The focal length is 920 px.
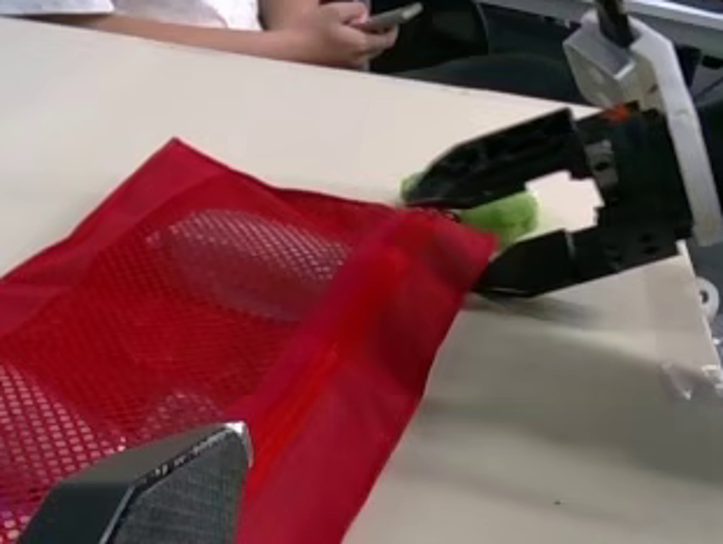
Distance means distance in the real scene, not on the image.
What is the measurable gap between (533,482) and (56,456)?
147 millimetres

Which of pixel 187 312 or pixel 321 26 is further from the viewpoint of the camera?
pixel 321 26

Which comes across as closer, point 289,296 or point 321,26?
point 289,296

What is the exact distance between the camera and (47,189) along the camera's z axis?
17.91 inches

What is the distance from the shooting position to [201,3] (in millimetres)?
1051

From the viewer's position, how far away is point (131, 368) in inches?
12.27

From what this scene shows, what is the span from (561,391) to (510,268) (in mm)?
70

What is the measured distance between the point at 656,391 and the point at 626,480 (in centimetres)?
6.0

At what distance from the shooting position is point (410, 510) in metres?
0.280

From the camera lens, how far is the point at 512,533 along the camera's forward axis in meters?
0.275

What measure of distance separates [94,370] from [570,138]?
0.659ft

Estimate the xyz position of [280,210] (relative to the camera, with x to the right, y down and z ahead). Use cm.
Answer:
(-3.3, -2.5, 40.5)

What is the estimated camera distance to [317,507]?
10.68 inches

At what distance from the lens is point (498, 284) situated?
1.305 ft

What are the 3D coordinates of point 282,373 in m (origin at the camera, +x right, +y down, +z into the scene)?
(-0.026, 0.035, 0.314)

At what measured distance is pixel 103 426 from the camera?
11.09 inches

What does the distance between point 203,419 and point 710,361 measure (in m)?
0.211

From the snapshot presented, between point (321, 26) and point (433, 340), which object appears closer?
point (433, 340)

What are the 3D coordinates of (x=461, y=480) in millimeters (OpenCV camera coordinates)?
(33, 68, 295)

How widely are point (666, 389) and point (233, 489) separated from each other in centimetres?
28.5

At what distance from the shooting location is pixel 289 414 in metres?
0.296
